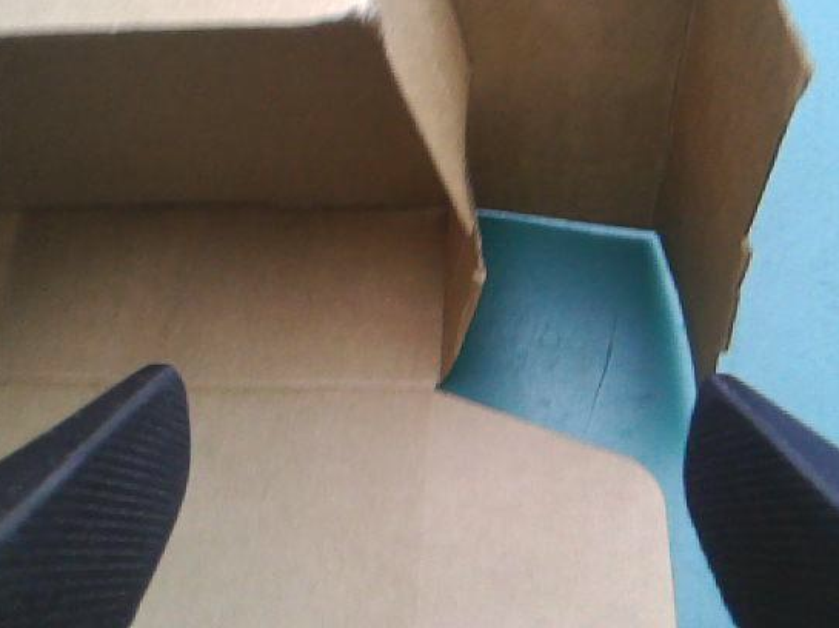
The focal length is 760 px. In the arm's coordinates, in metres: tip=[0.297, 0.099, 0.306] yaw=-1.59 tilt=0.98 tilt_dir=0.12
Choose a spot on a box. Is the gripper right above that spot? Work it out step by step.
Box: at (280, 239)
Spot straight below the gripper: (532, 620)
Gap right in the picture: about -0.126 m
Gap up in the picture: about 0.183 m
Picture right, in the arm's axes = (cos(yaw), sin(yaw)) = (cos(-1.59), sin(-1.59)) = (-0.019, -1.000)
Picture up, in the arm's axes = (-sin(yaw), cos(yaw)) = (1.000, -0.019)
Move = gap right * picture right + gap up * picture up = -0.126 * (-0.019, -1.000) + 0.183 * (1.000, -0.019) = (0.185, 0.123) m
Target = tip + move = (0.297, 0.099) + (0.185, 0.123) = (0.482, 0.222) m
Distance to move = sqrt(0.185^2 + 0.123^2) = 0.222 m
Lined up (within 0.02 m)? 0.222 >= 0.02, so no
